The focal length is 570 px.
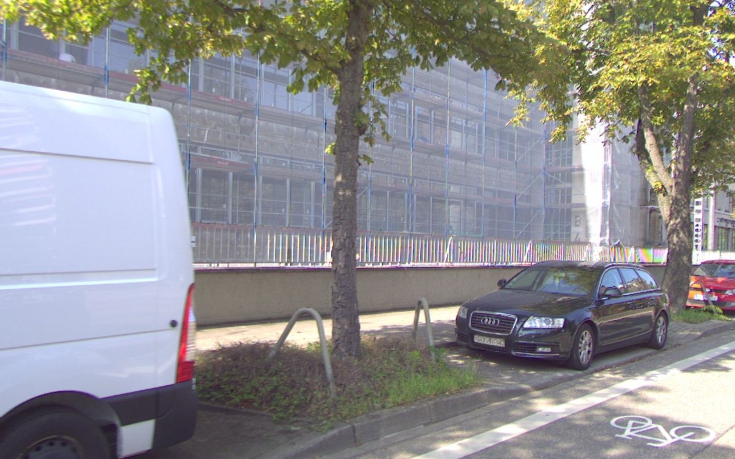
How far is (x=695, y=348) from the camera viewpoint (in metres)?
10.0

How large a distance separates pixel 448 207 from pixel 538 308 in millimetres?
18980

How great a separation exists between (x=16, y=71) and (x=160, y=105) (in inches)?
32.3

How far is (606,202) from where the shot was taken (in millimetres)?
31417

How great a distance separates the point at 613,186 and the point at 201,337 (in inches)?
1145

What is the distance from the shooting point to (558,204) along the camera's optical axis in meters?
33.0

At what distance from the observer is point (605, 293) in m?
8.61

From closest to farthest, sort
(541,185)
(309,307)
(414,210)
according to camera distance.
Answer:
(309,307) → (414,210) → (541,185)

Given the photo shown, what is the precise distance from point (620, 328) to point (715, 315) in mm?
6510

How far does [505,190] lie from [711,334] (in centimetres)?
1886

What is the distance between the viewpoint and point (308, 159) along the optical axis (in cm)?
2246

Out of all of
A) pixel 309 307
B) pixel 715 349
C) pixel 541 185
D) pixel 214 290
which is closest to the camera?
pixel 309 307

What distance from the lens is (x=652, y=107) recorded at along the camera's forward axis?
1407 centimetres

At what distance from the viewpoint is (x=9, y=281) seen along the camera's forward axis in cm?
275

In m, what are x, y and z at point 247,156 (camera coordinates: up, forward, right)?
(2.33, 18.61, -3.99)

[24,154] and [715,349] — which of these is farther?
[715,349]

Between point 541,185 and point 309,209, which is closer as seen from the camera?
point 309,209

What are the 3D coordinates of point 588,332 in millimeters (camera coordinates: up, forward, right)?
(-1352, 8007, 2975)

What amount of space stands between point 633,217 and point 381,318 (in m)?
28.1

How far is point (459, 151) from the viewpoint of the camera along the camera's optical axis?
27.5 metres

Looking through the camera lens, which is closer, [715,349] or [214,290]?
[214,290]

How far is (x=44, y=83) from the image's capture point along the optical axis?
3017mm

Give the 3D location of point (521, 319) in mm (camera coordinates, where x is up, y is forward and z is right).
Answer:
(-1146, 7697, 2011)
